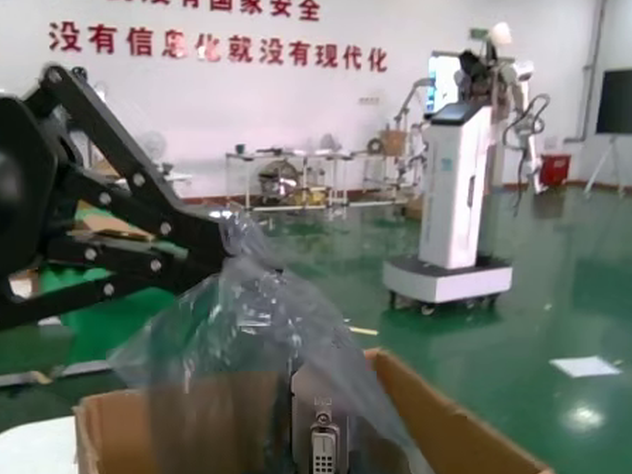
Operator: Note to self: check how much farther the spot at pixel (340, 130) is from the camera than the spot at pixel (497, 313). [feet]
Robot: About 9.5 ft
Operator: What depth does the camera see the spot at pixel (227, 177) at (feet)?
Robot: About 18.7 ft
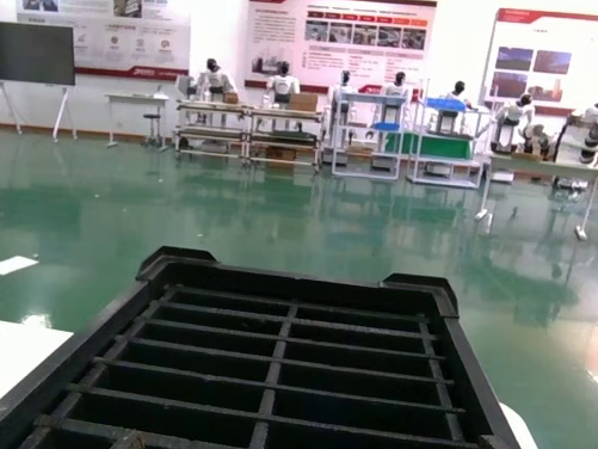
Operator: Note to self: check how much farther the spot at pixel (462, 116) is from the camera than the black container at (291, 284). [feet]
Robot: About 17.6 ft
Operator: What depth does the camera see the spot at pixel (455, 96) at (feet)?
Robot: About 19.9 ft
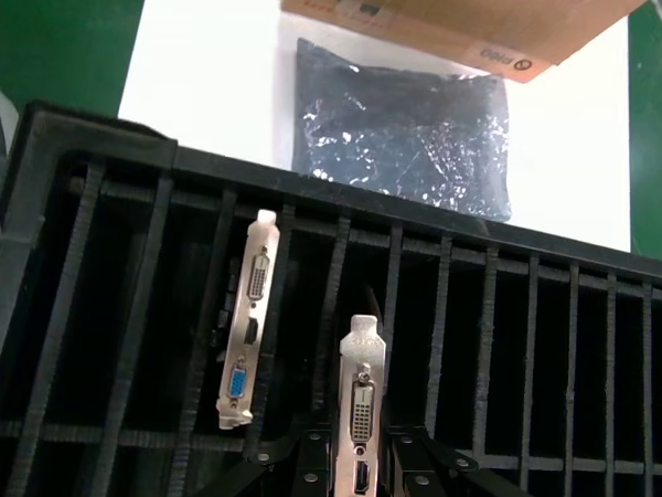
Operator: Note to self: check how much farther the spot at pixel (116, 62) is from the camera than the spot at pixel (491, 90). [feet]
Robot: About 1.9 ft
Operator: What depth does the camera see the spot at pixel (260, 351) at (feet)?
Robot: About 0.8 ft
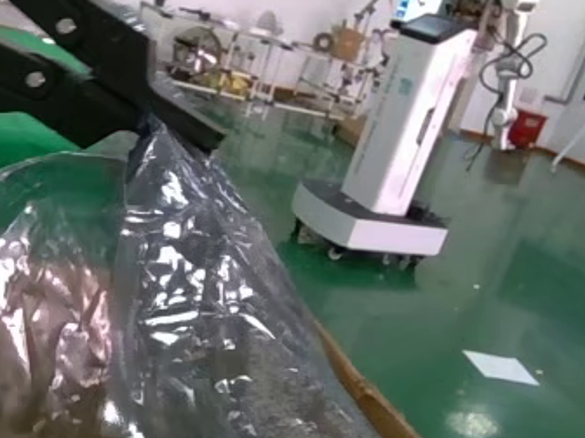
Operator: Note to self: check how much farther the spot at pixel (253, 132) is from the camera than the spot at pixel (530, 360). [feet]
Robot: About 7.4 ft
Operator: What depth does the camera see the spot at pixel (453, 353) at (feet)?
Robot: About 9.1 ft
